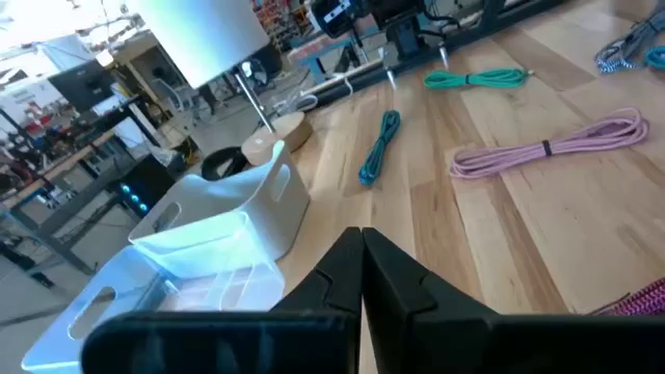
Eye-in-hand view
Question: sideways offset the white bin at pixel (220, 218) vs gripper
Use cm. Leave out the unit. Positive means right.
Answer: -12.2

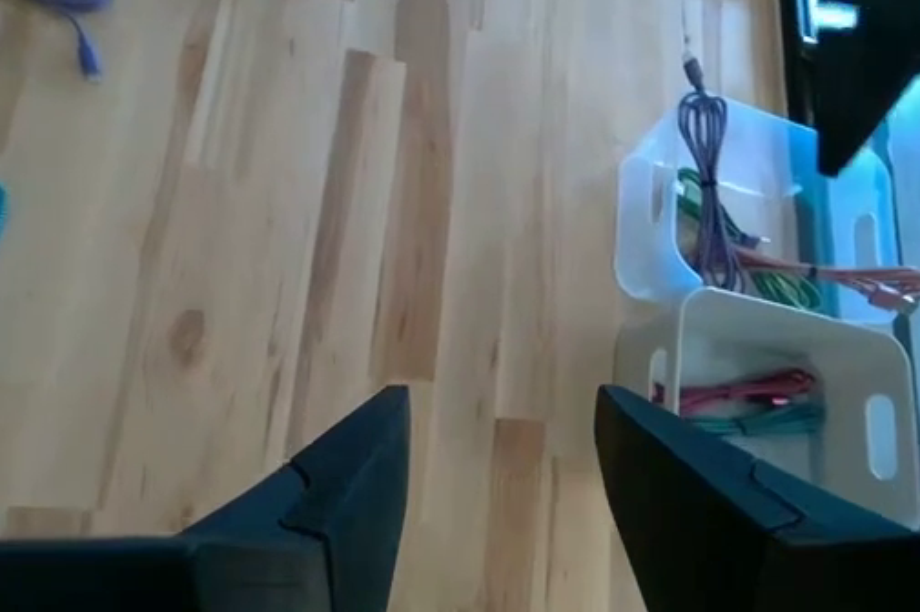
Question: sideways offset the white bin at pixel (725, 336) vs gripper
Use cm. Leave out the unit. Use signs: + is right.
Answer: 19.3

